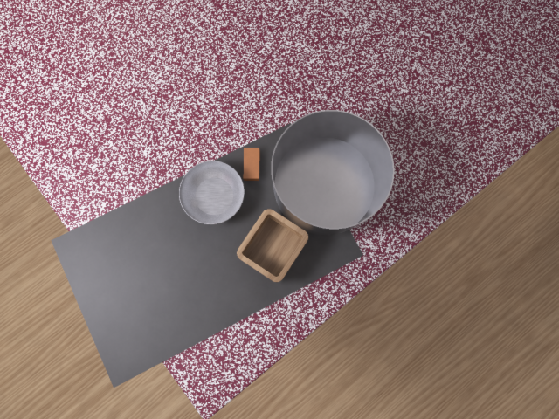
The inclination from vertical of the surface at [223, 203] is 90°.
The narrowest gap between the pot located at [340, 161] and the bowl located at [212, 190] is 5.0 cm.
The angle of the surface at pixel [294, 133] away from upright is 2°.
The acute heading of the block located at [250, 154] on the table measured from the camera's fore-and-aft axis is 2°.
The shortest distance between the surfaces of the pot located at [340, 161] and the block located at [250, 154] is 2.5 cm.
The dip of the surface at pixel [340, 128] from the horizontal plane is 88°.
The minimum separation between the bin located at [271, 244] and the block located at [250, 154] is 6.3 cm.
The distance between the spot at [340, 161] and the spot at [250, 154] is 16.3 cm.
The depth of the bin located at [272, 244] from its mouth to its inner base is 4.1 cm.
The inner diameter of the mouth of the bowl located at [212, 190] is 10.9 cm.
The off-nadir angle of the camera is 10°.
